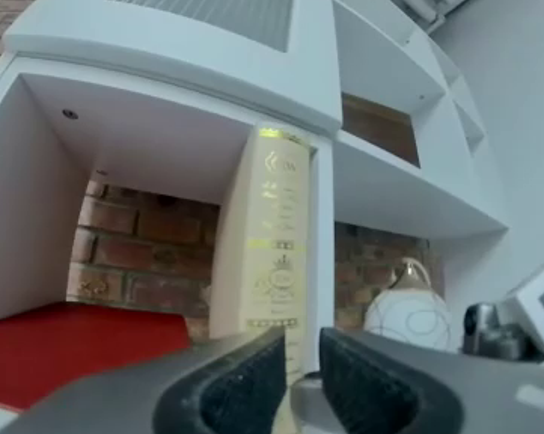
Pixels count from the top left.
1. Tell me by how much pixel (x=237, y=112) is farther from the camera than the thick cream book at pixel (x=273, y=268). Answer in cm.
2.9
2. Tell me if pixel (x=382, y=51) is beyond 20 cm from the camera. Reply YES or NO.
YES
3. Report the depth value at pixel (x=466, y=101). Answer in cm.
61.2
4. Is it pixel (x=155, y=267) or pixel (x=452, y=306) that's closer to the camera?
pixel (x=155, y=267)
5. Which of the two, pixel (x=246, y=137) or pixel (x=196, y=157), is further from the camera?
pixel (x=196, y=157)
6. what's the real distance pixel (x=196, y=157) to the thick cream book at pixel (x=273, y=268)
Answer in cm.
15.2
